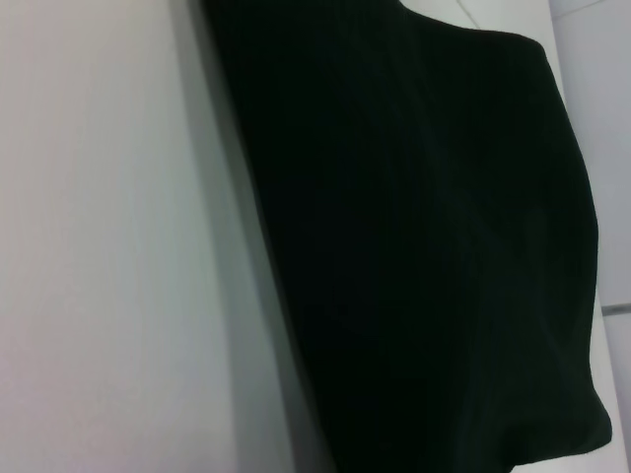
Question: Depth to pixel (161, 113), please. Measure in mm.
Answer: The camera is 170mm from pixel (161, 113).

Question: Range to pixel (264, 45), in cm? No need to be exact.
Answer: Its depth is about 19cm.

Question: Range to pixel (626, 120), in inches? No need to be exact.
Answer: The camera is 28in from pixel (626, 120).

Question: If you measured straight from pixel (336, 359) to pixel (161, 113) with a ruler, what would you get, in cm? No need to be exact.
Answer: Just about 9cm.

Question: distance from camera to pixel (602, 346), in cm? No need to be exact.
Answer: Roughly 66cm.

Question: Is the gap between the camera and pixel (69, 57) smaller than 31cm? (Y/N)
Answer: Y

